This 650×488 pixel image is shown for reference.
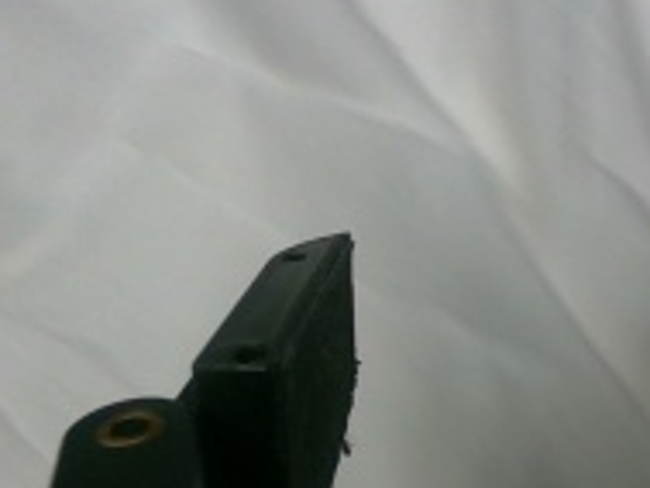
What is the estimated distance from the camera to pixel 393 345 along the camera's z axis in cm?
19.9

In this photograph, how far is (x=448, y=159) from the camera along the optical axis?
22.9cm

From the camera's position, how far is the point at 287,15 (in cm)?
27.7

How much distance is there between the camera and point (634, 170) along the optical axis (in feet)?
0.704

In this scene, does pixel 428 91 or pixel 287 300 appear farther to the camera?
pixel 428 91

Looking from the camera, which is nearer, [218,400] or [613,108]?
[218,400]

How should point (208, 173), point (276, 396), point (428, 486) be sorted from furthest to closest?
point (208, 173) → point (428, 486) → point (276, 396)

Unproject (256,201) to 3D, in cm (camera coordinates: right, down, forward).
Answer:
(-1.9, -1.3, 23.0)

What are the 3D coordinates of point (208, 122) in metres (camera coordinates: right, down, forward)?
(-0.036, -0.039, 0.251)

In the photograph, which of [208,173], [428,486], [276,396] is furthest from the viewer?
[208,173]

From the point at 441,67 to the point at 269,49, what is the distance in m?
0.060

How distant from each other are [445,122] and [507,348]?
81 millimetres

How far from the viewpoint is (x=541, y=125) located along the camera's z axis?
23.1cm

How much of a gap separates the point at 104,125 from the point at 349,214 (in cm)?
8.8

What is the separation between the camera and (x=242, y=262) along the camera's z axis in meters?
0.218

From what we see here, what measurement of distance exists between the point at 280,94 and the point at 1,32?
0.344 ft

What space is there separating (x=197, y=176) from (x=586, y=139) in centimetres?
12.0

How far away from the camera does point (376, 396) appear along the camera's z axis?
0.193m

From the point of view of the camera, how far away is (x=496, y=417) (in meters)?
0.183

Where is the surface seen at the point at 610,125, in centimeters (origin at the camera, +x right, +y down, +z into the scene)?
(9.0, -3.8, 22.6)

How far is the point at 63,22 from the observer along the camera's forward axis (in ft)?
0.941

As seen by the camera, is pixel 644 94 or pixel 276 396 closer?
pixel 276 396
